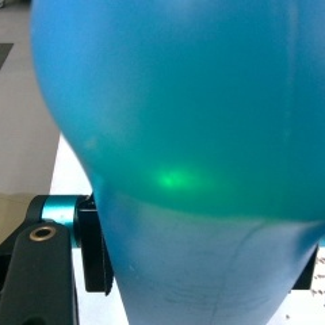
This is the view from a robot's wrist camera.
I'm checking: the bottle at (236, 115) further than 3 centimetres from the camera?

Yes.

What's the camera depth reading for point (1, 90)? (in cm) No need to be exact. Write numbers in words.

One hundred forty-four centimetres.

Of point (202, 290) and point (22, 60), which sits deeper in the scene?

Point (22, 60).

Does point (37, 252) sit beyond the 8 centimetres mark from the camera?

No.

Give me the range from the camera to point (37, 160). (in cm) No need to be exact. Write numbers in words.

One hundred eighteen centimetres.

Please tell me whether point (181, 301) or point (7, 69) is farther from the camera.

Point (7, 69).

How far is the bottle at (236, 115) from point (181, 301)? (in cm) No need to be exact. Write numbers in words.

Five centimetres.

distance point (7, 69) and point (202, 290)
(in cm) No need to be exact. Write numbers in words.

One hundred seventy-eight centimetres.

